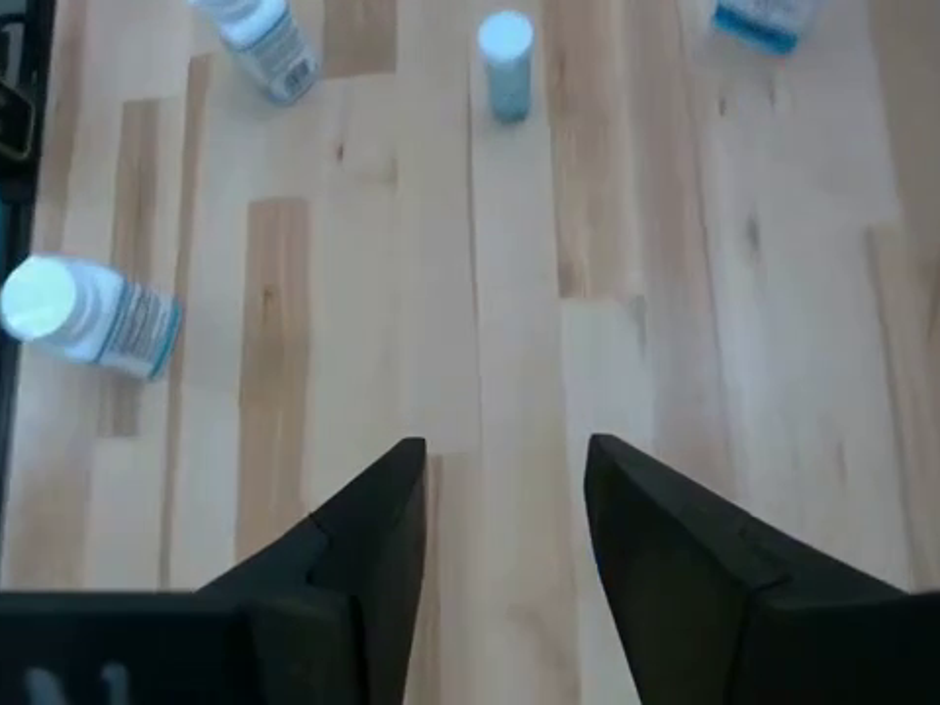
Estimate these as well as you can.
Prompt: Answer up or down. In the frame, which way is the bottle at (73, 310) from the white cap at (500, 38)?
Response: down

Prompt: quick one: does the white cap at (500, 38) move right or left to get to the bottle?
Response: left

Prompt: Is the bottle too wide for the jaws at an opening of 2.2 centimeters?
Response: yes

